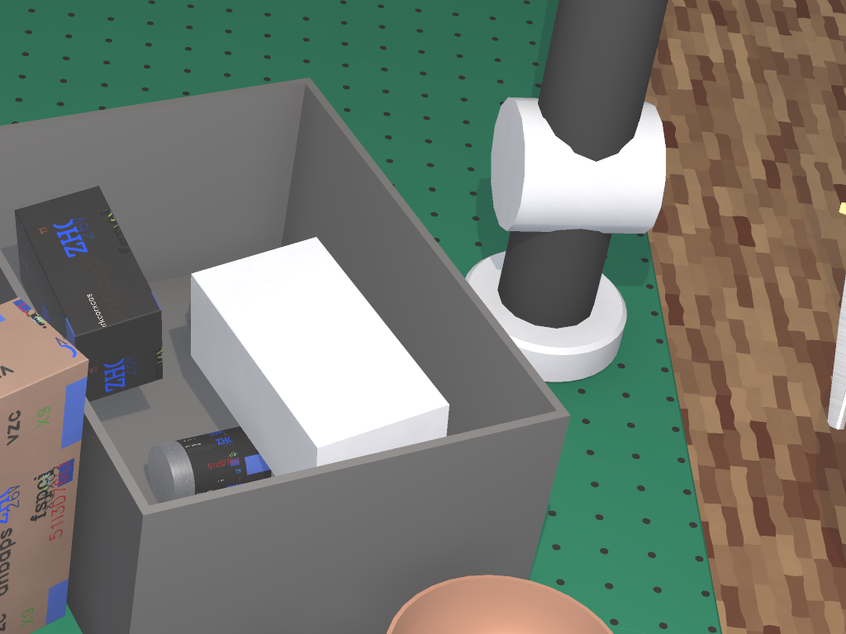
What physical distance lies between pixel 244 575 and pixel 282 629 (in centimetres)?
7.0

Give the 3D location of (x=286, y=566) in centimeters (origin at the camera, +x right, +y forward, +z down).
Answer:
(-8.7, 159.9, 15.9)

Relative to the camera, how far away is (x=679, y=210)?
3512 millimetres

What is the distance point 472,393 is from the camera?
174.1 centimetres

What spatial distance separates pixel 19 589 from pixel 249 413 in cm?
21.6

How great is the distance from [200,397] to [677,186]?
71.06 inches

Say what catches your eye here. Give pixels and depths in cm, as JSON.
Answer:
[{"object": "box", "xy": [307, 361], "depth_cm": 170.0}]

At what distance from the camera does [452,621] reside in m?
1.67

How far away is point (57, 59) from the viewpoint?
7.104 feet

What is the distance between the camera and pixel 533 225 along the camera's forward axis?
1851mm

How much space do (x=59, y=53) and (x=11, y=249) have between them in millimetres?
363

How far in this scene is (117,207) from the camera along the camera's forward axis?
6.169ft

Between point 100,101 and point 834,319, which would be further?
point 834,319

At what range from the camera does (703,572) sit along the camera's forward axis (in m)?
1.79

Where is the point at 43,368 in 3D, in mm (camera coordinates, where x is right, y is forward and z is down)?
(-228, 1511, 31)

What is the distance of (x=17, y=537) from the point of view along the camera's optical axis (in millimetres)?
1577

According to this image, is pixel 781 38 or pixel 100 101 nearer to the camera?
pixel 100 101

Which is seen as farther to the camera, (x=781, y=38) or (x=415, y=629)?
(x=781, y=38)
